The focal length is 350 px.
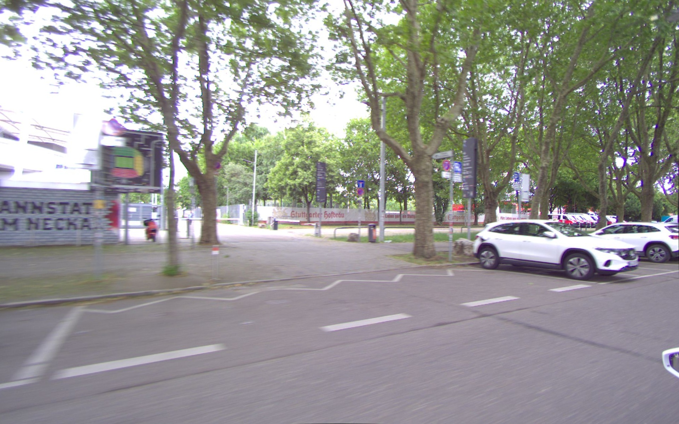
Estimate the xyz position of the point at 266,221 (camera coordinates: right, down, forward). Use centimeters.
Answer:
(-893, 79, 4127)

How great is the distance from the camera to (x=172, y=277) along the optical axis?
28.7 ft

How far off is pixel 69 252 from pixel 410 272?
11862 millimetres

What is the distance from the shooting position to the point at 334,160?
40.9 meters

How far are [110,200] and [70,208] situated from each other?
5.02ft

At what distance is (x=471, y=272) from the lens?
32.8 feet

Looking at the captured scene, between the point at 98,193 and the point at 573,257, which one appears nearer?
the point at 573,257

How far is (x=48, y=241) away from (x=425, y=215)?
1597cm

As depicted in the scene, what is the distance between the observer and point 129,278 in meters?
8.34

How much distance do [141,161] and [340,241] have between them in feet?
33.9

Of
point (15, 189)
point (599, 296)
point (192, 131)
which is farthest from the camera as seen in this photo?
point (192, 131)

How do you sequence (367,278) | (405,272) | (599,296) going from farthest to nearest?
(405,272) > (367,278) > (599,296)

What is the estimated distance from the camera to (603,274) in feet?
31.6

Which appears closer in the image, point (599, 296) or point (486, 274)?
point (599, 296)

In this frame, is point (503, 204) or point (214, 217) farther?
point (503, 204)

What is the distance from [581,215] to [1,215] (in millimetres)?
75276

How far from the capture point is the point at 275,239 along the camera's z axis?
18992 mm

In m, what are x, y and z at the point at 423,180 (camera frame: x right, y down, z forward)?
(3.23, -1.32, 13.80)

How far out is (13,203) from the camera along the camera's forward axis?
14309 mm

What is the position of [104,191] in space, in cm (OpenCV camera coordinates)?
(-1086, -100, 1591)

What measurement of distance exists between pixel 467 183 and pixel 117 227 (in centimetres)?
1716

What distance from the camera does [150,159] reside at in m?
16.3

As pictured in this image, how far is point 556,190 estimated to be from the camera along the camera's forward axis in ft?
245
